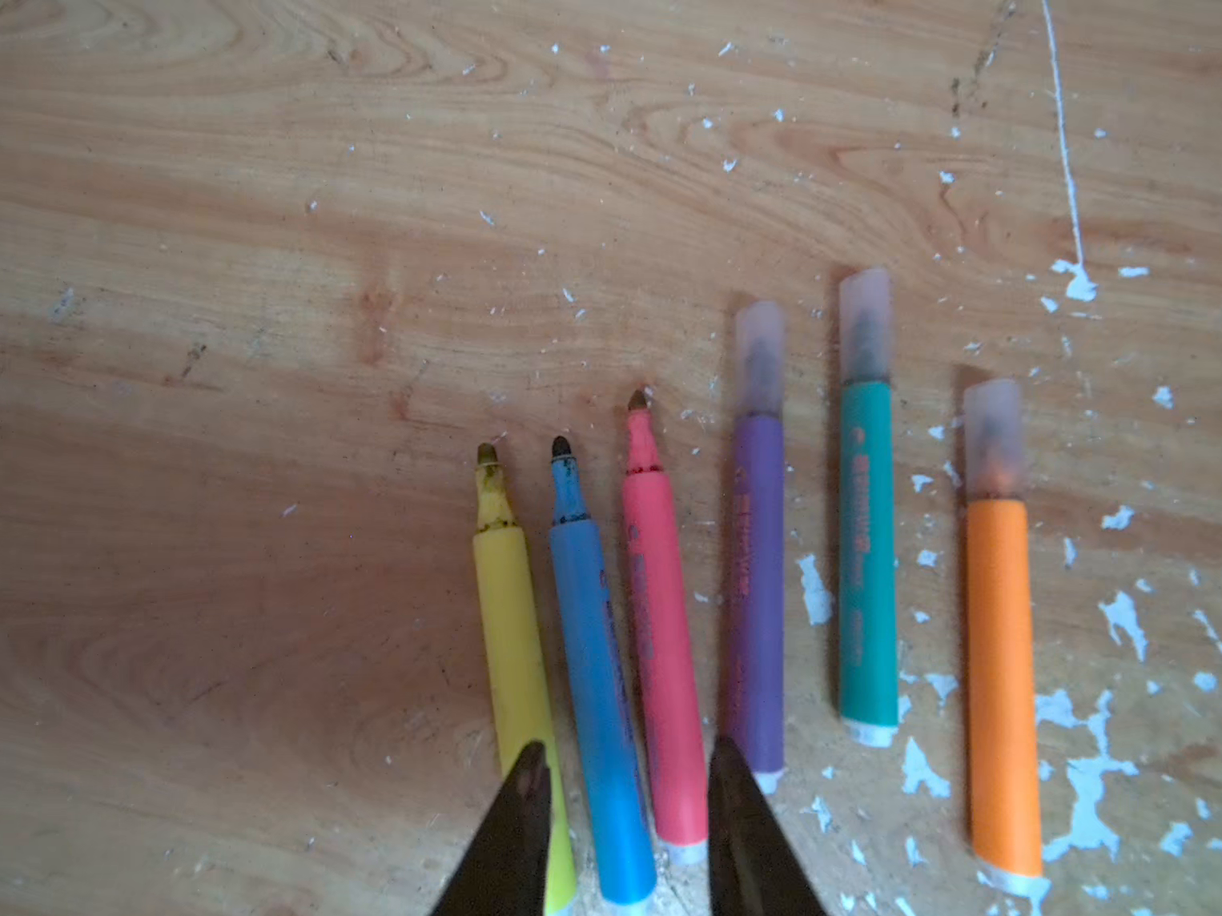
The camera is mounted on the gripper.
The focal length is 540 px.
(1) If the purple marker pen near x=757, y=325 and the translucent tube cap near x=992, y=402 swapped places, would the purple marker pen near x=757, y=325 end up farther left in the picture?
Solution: No
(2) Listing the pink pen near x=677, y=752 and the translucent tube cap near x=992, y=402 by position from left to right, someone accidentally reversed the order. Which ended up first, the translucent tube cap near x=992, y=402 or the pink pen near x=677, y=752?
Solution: The translucent tube cap
